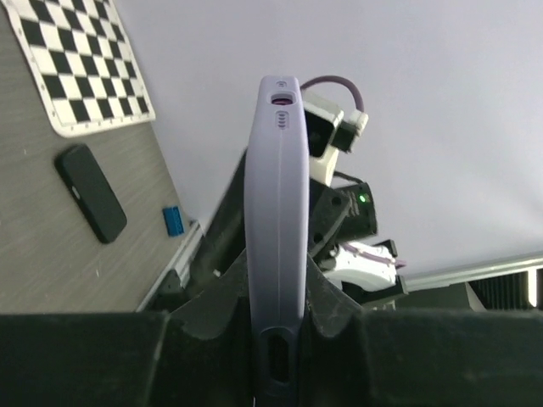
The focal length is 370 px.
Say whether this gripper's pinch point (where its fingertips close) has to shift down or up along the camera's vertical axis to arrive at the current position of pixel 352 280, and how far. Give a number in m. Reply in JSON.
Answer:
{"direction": "down", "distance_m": 0.092}

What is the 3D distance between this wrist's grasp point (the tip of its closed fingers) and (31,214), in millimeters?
429

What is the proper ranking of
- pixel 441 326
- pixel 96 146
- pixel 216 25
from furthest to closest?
1. pixel 216 25
2. pixel 96 146
3. pixel 441 326

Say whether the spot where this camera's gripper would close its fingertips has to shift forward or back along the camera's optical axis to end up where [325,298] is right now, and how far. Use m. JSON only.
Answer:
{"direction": "back", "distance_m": 0.064}

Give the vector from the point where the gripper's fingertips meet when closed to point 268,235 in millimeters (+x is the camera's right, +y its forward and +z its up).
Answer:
(-1, -76, 12)

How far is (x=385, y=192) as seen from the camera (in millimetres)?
877

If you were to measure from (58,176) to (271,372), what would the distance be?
20.89 inches

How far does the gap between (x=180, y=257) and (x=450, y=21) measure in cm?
75.5

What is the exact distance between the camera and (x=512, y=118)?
78.8cm

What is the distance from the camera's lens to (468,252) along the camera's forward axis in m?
0.92

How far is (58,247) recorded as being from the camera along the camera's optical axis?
0.49 m

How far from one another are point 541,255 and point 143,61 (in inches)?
41.85

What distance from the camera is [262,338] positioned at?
3.22 inches

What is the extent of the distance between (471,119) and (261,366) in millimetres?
871

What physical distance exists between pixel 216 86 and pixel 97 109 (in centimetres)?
27.9

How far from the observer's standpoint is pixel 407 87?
78.6 centimetres

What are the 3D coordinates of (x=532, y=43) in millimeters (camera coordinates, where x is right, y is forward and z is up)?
(536, 731, 328)

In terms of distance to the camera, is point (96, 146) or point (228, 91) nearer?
point (96, 146)

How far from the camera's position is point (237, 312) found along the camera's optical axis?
7.9 cm

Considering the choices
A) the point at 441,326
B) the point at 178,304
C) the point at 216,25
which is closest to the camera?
the point at 441,326

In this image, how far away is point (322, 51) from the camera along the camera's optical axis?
775mm

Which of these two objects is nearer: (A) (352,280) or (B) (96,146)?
(A) (352,280)

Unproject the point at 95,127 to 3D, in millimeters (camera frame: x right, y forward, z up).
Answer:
(-296, 620, 128)

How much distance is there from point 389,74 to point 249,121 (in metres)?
0.33

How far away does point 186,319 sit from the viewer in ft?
0.24

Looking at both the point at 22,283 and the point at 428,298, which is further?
the point at 428,298

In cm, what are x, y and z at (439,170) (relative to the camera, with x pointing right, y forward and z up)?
(39.5, 84.7, 7.7)
